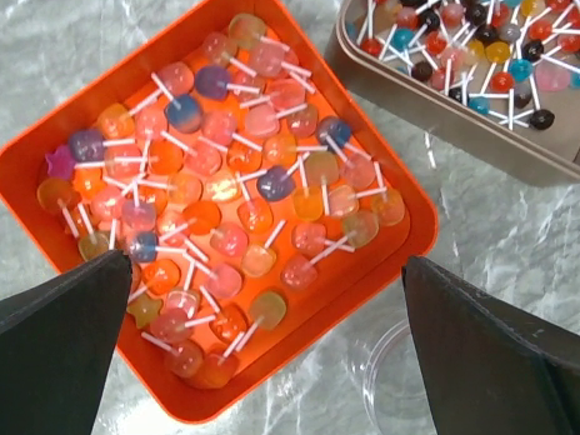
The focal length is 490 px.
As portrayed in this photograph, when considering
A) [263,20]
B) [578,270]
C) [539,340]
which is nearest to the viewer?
[539,340]

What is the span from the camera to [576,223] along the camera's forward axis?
33.1 cm

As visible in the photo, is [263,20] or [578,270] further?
[578,270]

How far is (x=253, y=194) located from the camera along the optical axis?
1.033ft

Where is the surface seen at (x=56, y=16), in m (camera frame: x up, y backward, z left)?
(0.130, -0.311, 0.151)

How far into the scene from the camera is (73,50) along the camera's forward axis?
31.2 cm

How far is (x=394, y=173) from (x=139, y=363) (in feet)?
0.597

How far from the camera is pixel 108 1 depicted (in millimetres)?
313

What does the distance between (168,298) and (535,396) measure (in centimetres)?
26.0

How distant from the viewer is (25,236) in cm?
31.0

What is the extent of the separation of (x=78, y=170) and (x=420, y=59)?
231 millimetres

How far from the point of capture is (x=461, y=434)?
0.342 ft

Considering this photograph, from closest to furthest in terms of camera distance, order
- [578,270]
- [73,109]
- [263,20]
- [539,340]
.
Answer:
[539,340], [73,109], [263,20], [578,270]

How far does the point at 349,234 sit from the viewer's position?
1.028 ft

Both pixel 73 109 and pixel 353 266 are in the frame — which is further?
pixel 353 266

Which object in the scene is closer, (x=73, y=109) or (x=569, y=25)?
(x=73, y=109)

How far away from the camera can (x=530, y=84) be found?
0.327 m

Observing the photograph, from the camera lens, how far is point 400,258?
30.0 centimetres

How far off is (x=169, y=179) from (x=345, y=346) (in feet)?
0.514

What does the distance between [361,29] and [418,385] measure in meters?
0.235

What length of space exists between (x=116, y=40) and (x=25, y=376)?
273 mm

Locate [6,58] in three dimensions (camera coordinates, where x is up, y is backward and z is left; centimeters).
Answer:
(10.3, -30.9, 18.3)

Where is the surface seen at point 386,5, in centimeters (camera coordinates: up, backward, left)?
(13.7, -31.3, -6.3)
